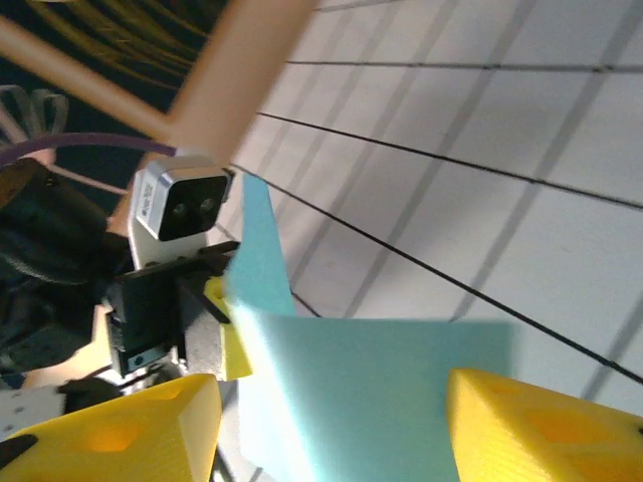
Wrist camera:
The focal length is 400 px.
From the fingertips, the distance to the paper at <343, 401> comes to one centimetre.
